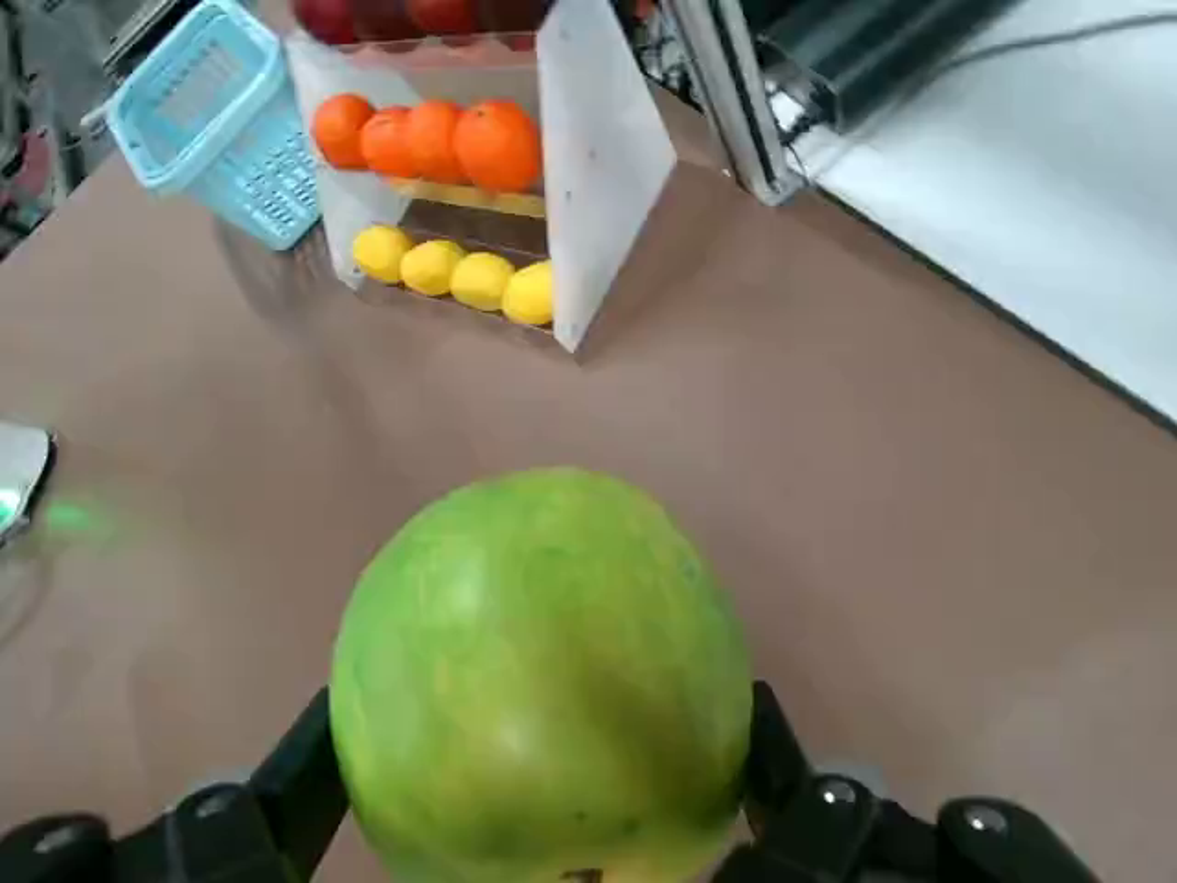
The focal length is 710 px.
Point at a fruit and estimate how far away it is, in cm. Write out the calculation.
Pixel: (497, 137)
Edges: (497, 100), (497, 190)
Apparent size = 190 - 100 = 90 px
Physical size ≈ 7.3 cm
Depth = focal length · physical size / apparent size = 710 · 7.3 / 90 = 57.6 cm
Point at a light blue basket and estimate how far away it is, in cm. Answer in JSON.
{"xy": [223, 155], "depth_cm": 82.4}
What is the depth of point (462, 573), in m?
0.114
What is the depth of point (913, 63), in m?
0.615
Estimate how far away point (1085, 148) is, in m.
0.544
